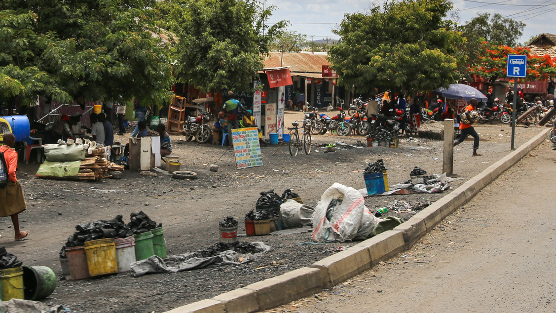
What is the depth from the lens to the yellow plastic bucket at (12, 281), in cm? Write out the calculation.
Edge pixels: (12, 267), (12, 299)
Actual span across the view: about 30.8 cm
Span in the image = 299 - 267 = 32 px
Focal length: about 620 px
Depth = focal length * actual span / span in the image = 620 * 30.8 / 32 = 596.8 cm
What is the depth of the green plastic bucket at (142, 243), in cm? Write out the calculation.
Edge pixels: (143, 232), (143, 259)
Actual span across the view: about 34.1 cm
Span in the image = 259 - 232 = 27 px
Depth = focal length * actual span / span in the image = 620 * 34.1 / 27 = 783.0 cm
